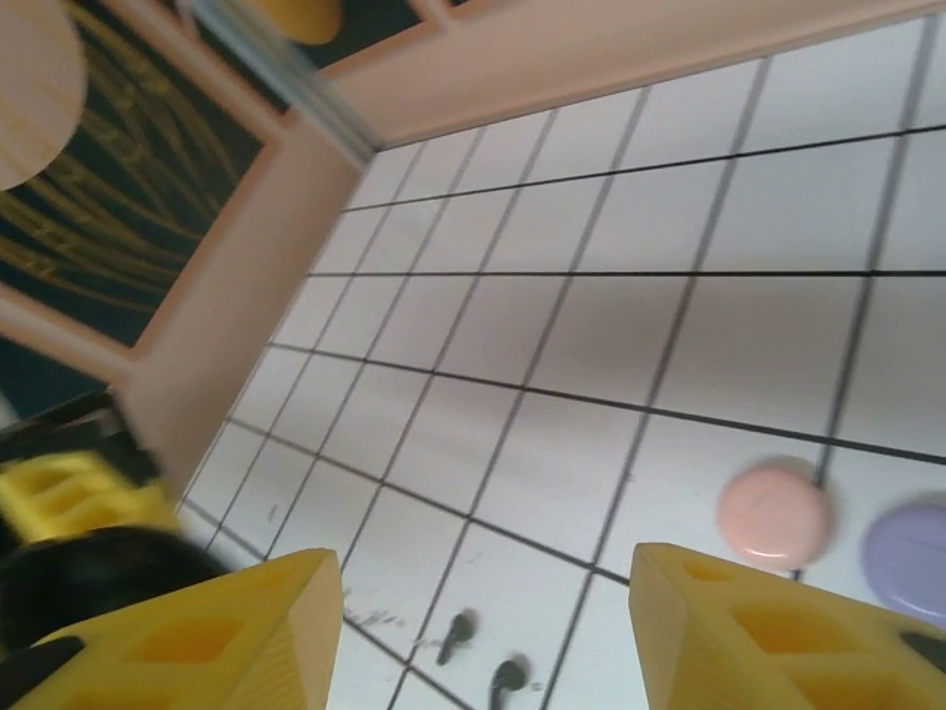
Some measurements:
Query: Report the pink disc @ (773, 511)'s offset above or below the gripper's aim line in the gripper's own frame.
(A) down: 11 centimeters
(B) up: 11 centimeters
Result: A
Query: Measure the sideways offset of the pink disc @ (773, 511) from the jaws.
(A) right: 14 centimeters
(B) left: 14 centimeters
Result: A
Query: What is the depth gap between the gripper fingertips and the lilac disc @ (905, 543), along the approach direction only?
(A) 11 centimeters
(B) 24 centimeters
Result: A
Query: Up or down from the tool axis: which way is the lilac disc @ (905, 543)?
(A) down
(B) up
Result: A
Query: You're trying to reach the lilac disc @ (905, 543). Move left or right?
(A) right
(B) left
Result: A
